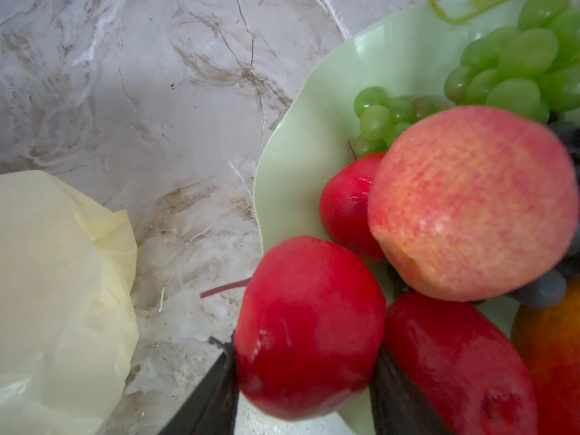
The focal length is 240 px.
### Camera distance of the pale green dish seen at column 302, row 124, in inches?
About 5.4 inches.

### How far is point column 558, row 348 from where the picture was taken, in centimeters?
8.4 centimeters from the camera.

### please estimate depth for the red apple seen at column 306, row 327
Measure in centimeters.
It's roughly 7.5 centimeters from the lens.

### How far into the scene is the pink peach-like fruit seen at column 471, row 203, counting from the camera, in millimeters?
63 millimeters, roughly.

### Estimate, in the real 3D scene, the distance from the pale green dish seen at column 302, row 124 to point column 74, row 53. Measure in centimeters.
I'd say 28.7 centimeters.

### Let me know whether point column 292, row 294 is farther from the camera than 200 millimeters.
no

